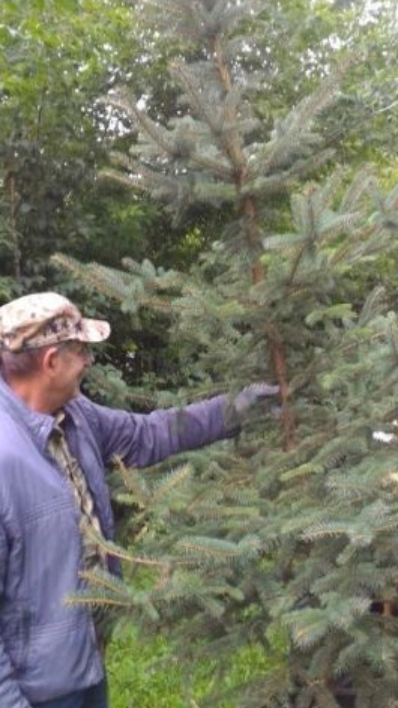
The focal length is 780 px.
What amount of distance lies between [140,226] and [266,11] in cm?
193

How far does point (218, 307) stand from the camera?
2232 mm

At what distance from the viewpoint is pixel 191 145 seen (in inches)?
94.5

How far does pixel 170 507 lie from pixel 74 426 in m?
0.53

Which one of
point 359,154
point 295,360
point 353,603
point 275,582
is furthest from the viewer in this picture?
point 359,154

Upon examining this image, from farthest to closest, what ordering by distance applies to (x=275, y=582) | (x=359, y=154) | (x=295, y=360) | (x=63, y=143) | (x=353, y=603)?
(x=359, y=154)
(x=63, y=143)
(x=295, y=360)
(x=275, y=582)
(x=353, y=603)

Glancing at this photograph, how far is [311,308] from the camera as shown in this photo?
7.99 ft

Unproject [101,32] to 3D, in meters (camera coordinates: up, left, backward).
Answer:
(2.27, 0.69, -5.63)

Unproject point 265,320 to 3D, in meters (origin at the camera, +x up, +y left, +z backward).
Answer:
(0.10, -0.21, -2.43)

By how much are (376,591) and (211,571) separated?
1.44 feet

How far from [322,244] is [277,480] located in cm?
72

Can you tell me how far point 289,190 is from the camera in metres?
2.65

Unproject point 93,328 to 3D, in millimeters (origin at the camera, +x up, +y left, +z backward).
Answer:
(78, 326, -2426)

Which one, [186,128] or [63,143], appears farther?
[63,143]

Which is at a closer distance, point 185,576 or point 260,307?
point 185,576

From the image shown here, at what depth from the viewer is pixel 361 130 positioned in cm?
635

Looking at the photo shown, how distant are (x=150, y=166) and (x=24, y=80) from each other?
7.78 ft

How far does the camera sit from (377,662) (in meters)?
2.04

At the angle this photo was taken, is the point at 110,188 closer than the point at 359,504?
No

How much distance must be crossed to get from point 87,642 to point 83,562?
0.25m

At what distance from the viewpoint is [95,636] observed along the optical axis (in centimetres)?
236

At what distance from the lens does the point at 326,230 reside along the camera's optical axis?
2148 mm

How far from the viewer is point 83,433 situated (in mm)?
2540
